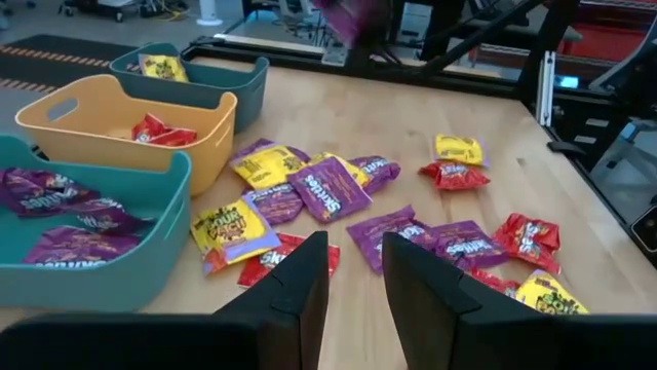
Input: With x increasing rightward, is the step dx from the orange bin at (83,137) to the image centre positive?
Output: yes
Input: If I crop the image to keep only what lies right of the gripper, will the red packet at (261,263) still be in the crop?
Output: no
